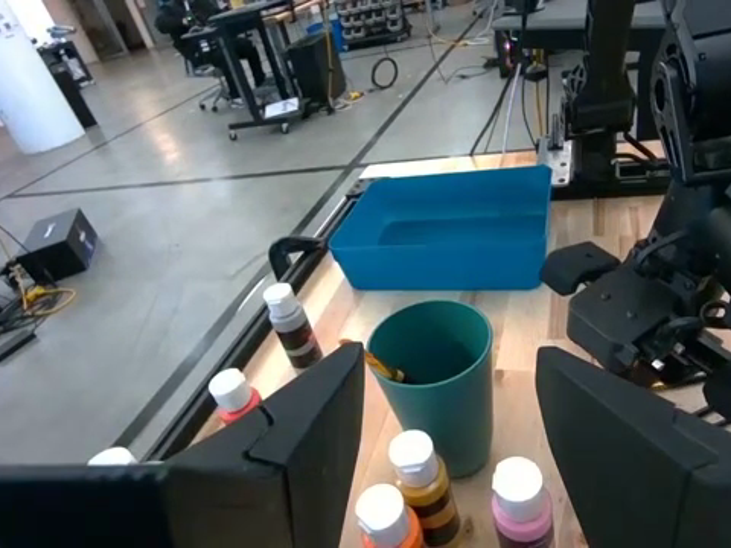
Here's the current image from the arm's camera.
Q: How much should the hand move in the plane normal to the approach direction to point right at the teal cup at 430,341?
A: Shift 0.7 centimetres to the right and 11.8 centimetres down.
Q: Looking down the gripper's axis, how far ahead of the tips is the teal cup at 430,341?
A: That'd be 24.1 centimetres.
